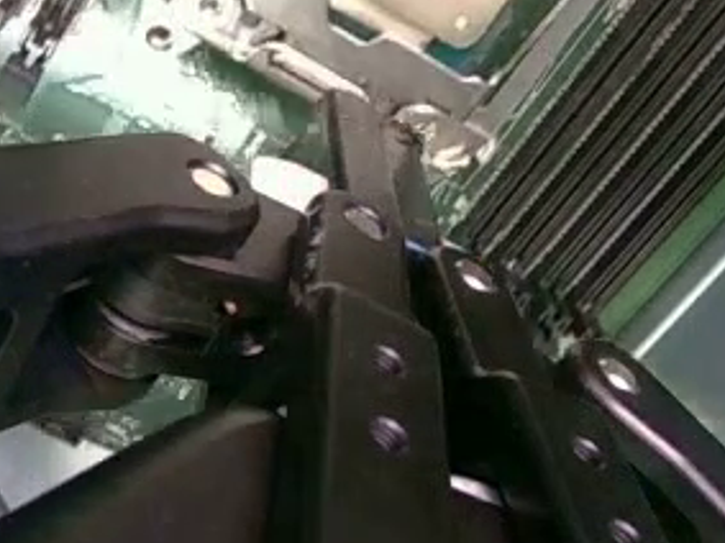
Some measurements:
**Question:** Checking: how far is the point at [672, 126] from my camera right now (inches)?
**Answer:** As far as I can tell, the point at [672, 126] is 8.1 inches from the camera.

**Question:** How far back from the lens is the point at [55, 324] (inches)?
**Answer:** The distance from the camera to the point at [55, 324] is 4.2 inches.

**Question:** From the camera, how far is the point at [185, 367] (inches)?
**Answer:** The photo places the point at [185, 367] at a depth of 4.4 inches.

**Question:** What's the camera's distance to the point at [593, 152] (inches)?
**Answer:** The depth at the point at [593, 152] is 8.1 inches.

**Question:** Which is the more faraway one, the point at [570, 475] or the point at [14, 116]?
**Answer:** Of the two, the point at [570, 475] and the point at [14, 116], the farther is the point at [14, 116].

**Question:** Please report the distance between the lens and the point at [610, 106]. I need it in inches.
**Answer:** From where the picture was taken, the point at [610, 106] is about 8.0 inches away.

